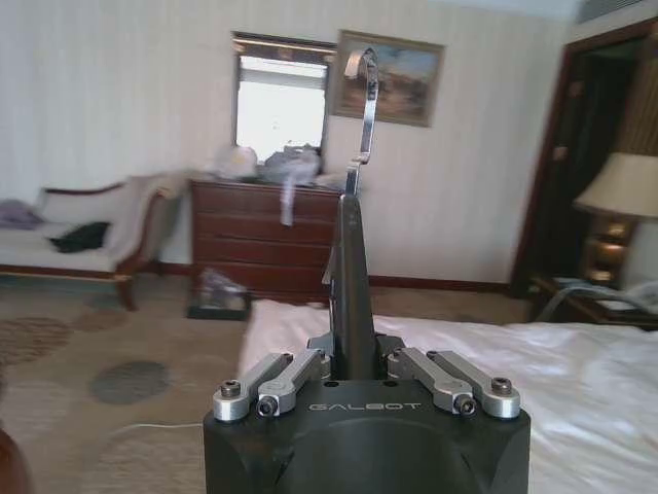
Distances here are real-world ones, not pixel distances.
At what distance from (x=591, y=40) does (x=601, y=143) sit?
768 mm

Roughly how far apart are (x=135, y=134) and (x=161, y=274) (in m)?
1.137

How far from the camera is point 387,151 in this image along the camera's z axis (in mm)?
3336

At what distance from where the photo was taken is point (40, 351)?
218.5 cm

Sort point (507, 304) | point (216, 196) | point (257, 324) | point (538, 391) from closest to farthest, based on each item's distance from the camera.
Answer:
1. point (538, 391)
2. point (257, 324)
3. point (216, 196)
4. point (507, 304)

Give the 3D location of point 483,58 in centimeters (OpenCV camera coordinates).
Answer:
(120.9, -153.5, 318.2)

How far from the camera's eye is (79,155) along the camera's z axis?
312.1 centimetres

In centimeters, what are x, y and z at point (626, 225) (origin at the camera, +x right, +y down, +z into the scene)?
(164.9, -14.6, 223.8)

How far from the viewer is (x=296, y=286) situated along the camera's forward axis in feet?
10.083

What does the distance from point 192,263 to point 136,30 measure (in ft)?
5.711

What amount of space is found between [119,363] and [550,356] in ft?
6.774

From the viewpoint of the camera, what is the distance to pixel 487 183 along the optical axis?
3492 millimetres

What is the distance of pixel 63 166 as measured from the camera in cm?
313.1

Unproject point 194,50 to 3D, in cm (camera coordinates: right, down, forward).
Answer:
(-100.9, -149.2, 298.2)

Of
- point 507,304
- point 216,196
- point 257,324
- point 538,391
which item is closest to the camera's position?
point 538,391

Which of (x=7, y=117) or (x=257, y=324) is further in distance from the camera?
(x=7, y=117)

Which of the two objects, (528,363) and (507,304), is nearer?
(528,363)

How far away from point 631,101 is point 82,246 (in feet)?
11.775

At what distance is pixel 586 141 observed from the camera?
325.3cm

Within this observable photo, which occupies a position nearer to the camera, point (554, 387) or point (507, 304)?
point (554, 387)

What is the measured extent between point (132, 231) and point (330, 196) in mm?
1338

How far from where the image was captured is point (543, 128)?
3375 millimetres

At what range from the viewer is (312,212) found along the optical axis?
291.5 centimetres
